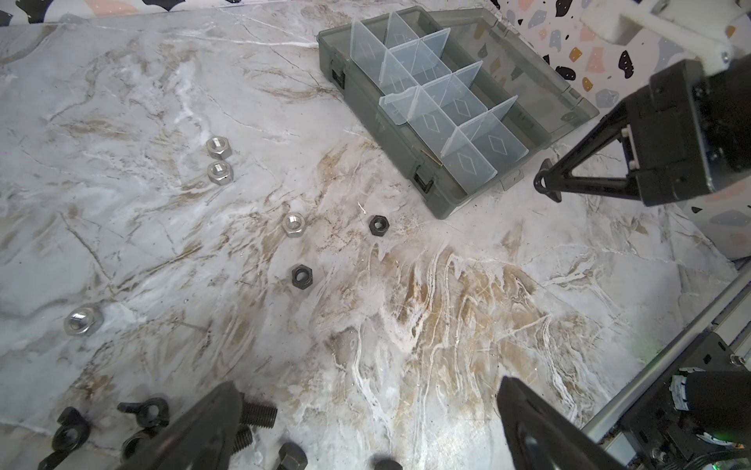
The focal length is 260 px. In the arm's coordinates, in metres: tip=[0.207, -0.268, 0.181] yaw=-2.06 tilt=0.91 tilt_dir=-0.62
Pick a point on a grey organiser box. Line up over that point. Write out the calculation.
Grey organiser box: at (457, 98)
Spot straight below the gripper: (335, 387)
Offset right in the picture ≈ 0.153 m
Offset up in the picture ≈ 0.344 m
Picture right, in the arm's axes = (cos(yaw), sin(yaw)) = (cos(-2.06), sin(-2.06)) = (-0.470, -0.883)
Picture up, in the arm's axes = (-sin(yaw), cos(yaw)) = (0.883, -0.470)
Move = offset right × picture right + offset up × picture up = 0.153 × (-0.470, -0.883) + 0.344 × (0.883, -0.470) = (0.232, -0.297) m
New position = tip + move = (0.207, -0.268) + (0.232, -0.297) = (0.439, -0.565) m
Distance to move = √(0.232² + (-0.297)²) = 0.377 m
Lined up before moving (within 0.02 m)? 0.377 ≥ 0.02, so no
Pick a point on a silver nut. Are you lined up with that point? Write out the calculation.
Silver nut: at (217, 144)
Spot straight below the gripper: (335, 387)
Offset right in the picture ≈ -0.154 m
Offset up in the picture ≈ 0.247 m
Picture right, in the arm's axes = (cos(yaw), sin(yaw)) = (cos(-2.06), sin(-2.06)) = (-0.470, -0.883)
Picture up, in the arm's axes = (-sin(yaw), cos(yaw)) = (0.883, -0.470)
Move = offset right × picture right + offset up × picture up = -0.154 × (-0.470, -0.883) + 0.247 × (0.883, -0.470) = (0.290, 0.020) m
New position = tip + move = (0.207, -0.268) + (0.290, 0.020) = (0.497, -0.248) m
Distance to move = √(0.290² + 0.020²) = 0.291 m
Lined up (within 0.02 m)? 0.291 ≥ 0.02, so no
